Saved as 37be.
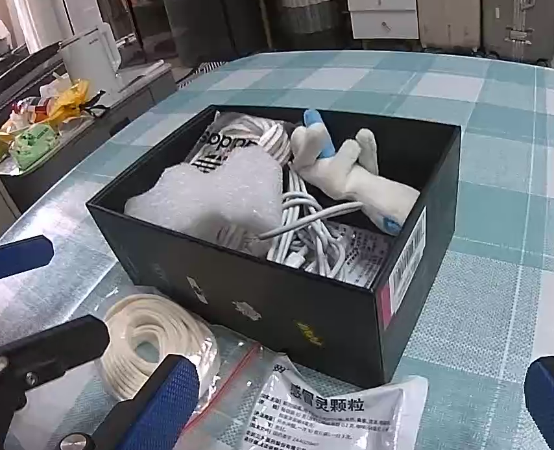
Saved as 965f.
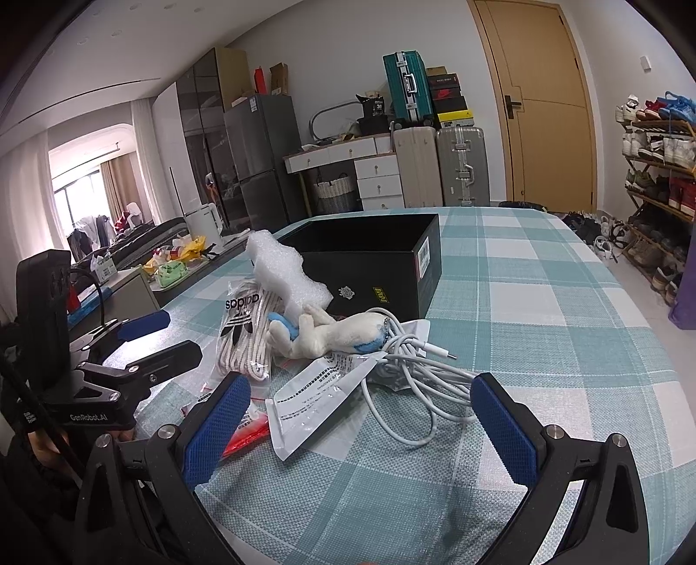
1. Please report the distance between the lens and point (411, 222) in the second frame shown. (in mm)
292 millimetres.
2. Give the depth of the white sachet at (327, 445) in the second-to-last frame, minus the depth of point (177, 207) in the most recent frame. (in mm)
-2656 millimetres.
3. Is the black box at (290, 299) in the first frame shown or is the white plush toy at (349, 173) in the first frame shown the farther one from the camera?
The white plush toy.
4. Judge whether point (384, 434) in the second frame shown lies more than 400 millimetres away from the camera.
No.
